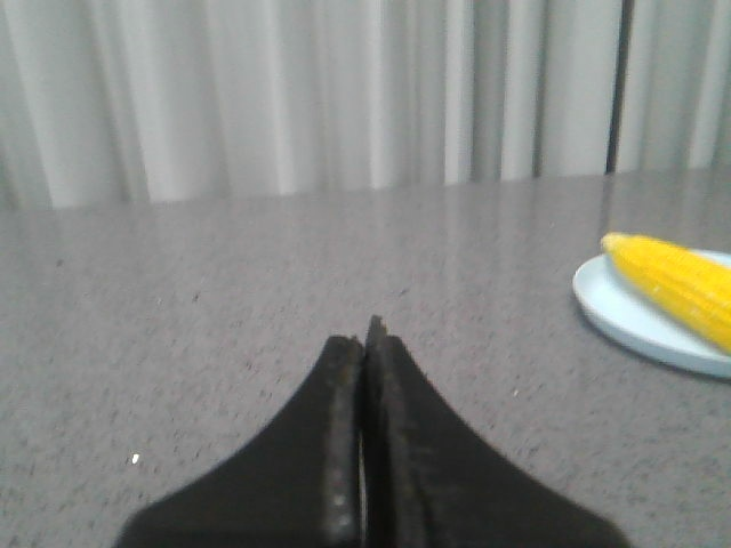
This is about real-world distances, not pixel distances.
[request] What's the as-the-crow-flies distance from pixel (701, 468) to pixel (571, 295)? A rough figure will do.
[reply] 20 centimeters
[request] how far between pixel (6, 468) and pixel (42, 131)
A rough figure will do.
[reply] 53 centimeters
[request] i need the depth for pixel (6, 468)
A rough figure will do.
[reply] 31 centimeters
